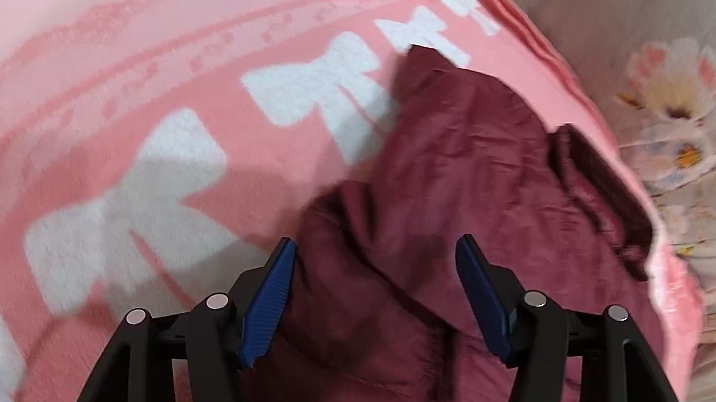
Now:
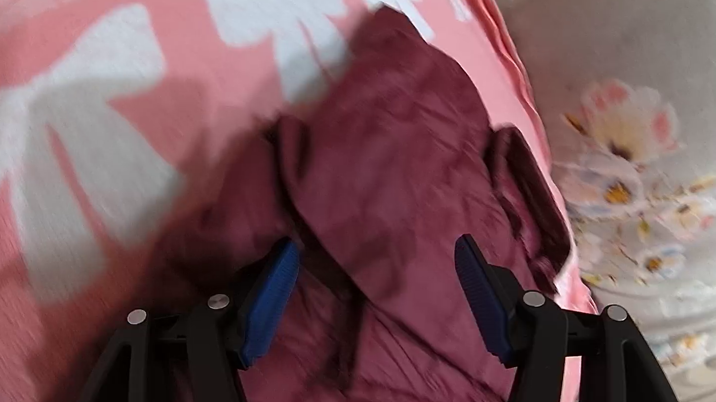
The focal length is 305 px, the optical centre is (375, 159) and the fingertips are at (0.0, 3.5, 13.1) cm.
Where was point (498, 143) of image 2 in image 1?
[558, 146]
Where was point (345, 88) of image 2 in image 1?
[397, 141]
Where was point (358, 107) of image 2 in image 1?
[412, 156]
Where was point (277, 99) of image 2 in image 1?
[339, 165]
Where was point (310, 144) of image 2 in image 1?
[374, 201]
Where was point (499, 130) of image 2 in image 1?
[556, 132]
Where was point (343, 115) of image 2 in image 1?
[404, 165]
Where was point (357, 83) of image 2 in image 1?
[406, 134]
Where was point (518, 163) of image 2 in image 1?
[583, 158]
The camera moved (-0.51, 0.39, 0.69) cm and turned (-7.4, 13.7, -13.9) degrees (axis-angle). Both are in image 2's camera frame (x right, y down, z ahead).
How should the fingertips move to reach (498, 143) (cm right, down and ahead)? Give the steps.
Match in image 1: (558, 146)
Lens distortion: too large to triangulate
Estimated depth ≈ 28.7 cm
Right of the camera ≈ 12.3 cm
Down from the camera ≈ -1.5 cm
From the fingertips = (right, down, depth) − fingertips = (12.3, -1.5, 28.7) − (0.0, 3.5, 13.1) = (12.3, -5.0, 15.6) cm
Would the fingertips close on that exact spot? no
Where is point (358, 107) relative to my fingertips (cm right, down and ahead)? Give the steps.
Match in image 1: (412, 156)
Lens distortion: too large to triangulate
Estimated depth ≈ 15.2 cm
Right of the camera = (x − centre x) × depth / focal length = (358 − 375) × 15.2 / 305 = -0.8 cm
Down from the camera = (y − centre y) × depth / focal length = (107 − 159) × 15.2 / 305 = -2.6 cm
From the fingertips = (right, down, depth) − fingertips = (-0.8, -2.6, 15.2) − (0.0, 3.5, 13.1) = (-0.8, -6.1, 2.1) cm
Would the fingertips close on that exact spot? no
